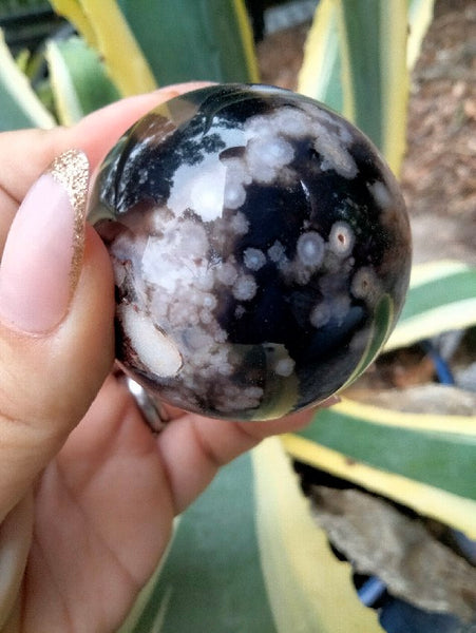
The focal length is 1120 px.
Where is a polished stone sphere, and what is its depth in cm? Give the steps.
Pixel: (251, 249)
Opposite edges: (220, 88), (280, 414)
Size in pixels = sqrt((280 - 220)^2 + (414 - 88)^2) = 331 px
Physical size ≈ 5.5 cm
Depth = focal length * physical size / size in pixels = 1120 * 5.5 / 331 = 18.6 cm
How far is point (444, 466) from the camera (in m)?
0.266
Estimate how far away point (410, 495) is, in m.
0.265
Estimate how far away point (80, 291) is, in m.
0.186
